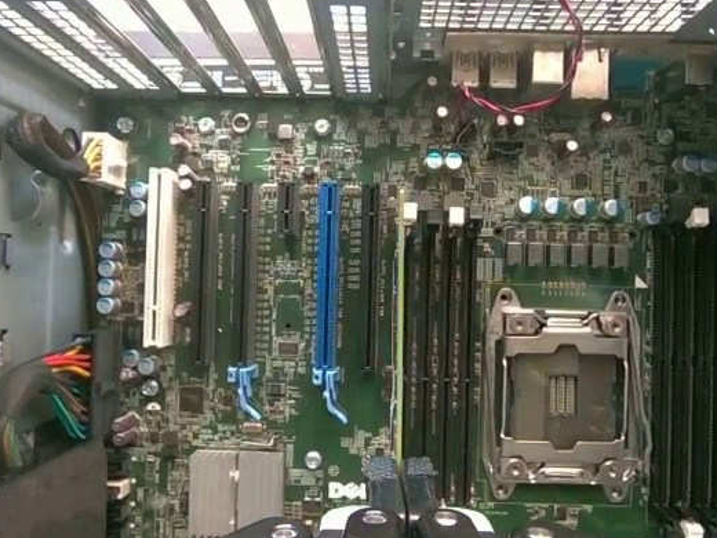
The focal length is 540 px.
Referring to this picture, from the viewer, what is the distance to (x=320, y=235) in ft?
0.866

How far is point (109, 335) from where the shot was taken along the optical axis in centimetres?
26.3

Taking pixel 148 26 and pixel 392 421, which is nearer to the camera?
pixel 148 26

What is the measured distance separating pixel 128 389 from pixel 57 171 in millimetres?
113

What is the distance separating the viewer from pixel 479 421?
26.5 centimetres

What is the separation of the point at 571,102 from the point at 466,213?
0.070 meters

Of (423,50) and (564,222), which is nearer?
(423,50)

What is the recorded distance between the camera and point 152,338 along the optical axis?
261 mm

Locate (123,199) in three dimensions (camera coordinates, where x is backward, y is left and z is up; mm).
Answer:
(-277, 119, 35)

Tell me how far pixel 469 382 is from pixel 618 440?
0.252ft

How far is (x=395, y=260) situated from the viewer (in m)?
0.270

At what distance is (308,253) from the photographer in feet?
0.897

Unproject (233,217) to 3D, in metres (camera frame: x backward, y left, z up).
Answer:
(-0.275, 0.063, 0.026)

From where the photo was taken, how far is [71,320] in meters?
0.264

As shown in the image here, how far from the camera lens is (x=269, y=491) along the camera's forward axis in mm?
263

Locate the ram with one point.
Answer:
[401, 322]

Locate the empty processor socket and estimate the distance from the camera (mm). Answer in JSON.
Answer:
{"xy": [566, 391], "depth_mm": 263}

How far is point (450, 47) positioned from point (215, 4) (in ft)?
0.371

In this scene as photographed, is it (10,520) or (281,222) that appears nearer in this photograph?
(10,520)
